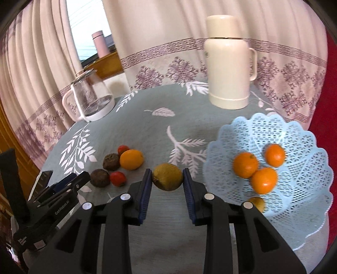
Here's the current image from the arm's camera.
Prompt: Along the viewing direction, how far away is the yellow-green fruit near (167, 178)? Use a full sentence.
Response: Measured from the camera, the yellow-green fruit near (167, 178) is 0.108m away.

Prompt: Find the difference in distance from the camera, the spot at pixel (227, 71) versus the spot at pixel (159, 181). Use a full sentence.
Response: The depth of the spot at pixel (227, 71) exceeds that of the spot at pixel (159, 181) by 0.140m.

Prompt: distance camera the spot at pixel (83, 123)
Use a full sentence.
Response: Relative to the camera, the spot at pixel (83, 123) sits at a depth of 0.476m.

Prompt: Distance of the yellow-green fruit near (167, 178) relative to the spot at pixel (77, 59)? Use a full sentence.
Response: A straight line from the spot at pixel (77, 59) to the yellow-green fruit near (167, 178) would be 0.774m long.

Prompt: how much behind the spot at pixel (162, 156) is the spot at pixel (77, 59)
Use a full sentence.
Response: The depth of the spot at pixel (77, 59) exceeds that of the spot at pixel (162, 156) by 0.233m.

